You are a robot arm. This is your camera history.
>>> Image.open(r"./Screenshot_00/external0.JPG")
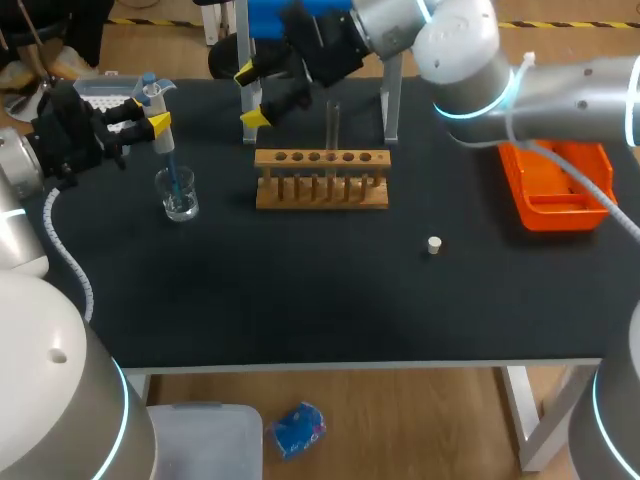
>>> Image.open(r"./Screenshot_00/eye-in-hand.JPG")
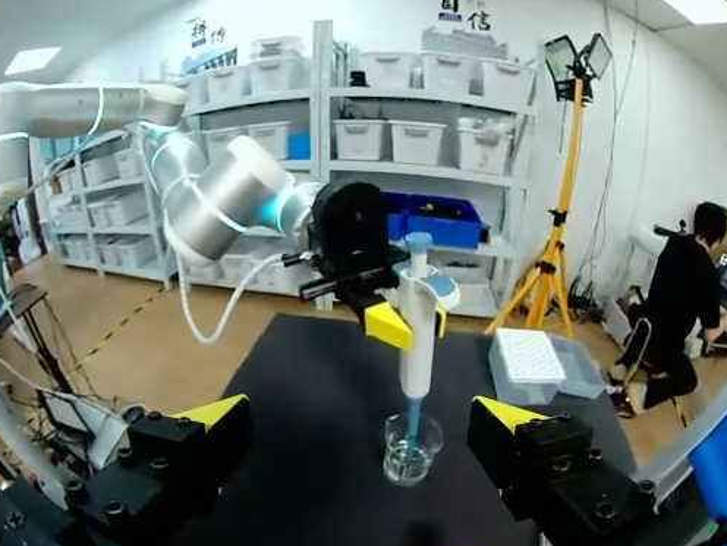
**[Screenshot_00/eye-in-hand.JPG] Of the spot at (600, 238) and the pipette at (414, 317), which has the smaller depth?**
the pipette at (414, 317)

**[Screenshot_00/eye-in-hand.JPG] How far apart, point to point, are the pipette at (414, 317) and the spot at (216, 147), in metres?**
around 1.96 m

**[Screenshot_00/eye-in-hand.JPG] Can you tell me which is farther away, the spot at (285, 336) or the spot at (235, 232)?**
the spot at (285, 336)

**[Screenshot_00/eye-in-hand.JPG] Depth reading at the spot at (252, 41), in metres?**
around 1.40 m

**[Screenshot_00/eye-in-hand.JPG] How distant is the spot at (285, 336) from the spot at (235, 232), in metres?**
around 0.28 m

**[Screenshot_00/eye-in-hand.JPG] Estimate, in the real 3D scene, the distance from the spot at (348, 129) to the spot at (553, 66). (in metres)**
around 1.35 m

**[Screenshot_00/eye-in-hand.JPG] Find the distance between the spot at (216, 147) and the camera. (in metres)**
around 1.70 m

